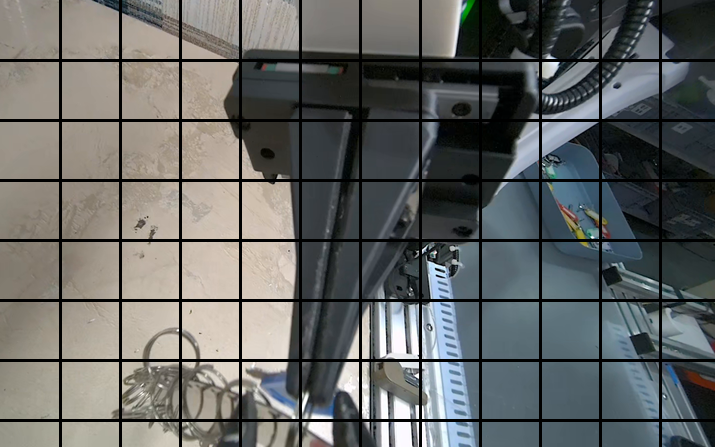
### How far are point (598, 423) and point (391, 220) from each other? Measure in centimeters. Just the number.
63.3

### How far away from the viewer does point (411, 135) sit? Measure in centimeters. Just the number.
10.1

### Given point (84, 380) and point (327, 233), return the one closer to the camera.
point (327, 233)

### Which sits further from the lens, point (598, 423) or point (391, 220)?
point (598, 423)

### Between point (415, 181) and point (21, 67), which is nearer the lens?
point (415, 181)

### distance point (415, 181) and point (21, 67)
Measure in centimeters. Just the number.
57.1

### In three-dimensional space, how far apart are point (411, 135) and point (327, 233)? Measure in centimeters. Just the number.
3.6

